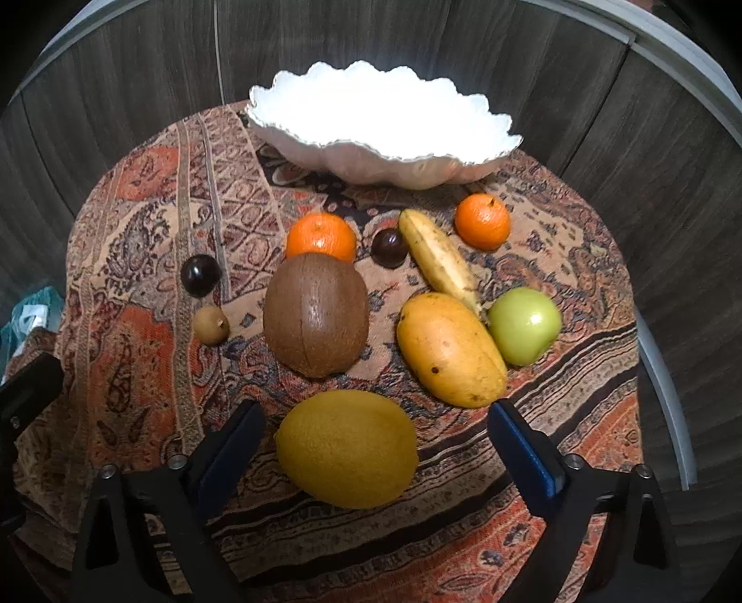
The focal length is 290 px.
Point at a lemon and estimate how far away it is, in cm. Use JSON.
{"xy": [346, 446], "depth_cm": 9.8}
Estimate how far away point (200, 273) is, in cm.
15.9
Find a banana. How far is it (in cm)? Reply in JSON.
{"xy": [444, 269], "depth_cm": 17.7}
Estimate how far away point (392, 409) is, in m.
0.12
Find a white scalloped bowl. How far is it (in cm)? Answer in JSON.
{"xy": [361, 124], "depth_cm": 29.0}
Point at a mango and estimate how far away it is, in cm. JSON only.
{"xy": [449, 350], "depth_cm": 14.1}
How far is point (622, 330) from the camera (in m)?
0.20
